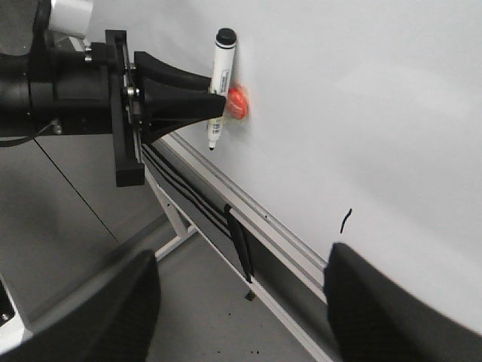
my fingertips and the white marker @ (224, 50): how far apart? 20 cm.
